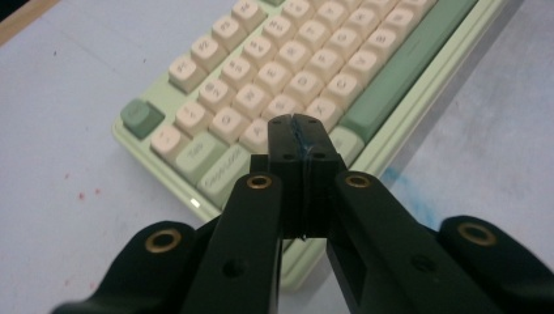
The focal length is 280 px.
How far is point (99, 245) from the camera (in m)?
0.170
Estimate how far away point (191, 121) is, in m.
0.154
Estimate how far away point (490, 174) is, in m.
0.144
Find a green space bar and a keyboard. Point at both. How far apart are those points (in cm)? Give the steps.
Green space bar: pixel (371, 107), depth ~ 14.3 cm
Keyboard: pixel (349, 62), depth ~ 15.6 cm
Offset in the image plane ~ 2.9 cm
Depth offset = 15.6 - 14.3 = 1.3 cm
Straight-line distance = sqrt(offset in the image plane**2 + depth offset**2) = sqrt(2.9**2 + 1.3**2) = 3.2 cm
